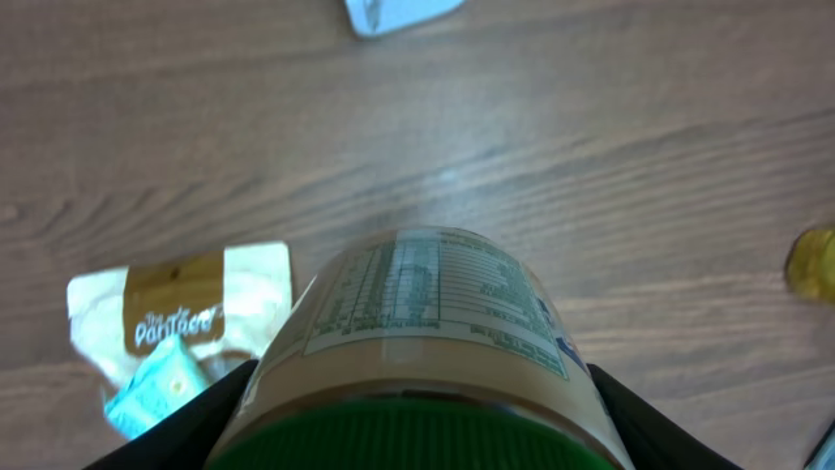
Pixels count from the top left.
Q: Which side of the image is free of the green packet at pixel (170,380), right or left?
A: Right.
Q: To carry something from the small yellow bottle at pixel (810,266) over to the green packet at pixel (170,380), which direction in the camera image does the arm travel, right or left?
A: Left.
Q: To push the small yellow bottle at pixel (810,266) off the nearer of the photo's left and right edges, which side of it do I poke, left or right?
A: Left.
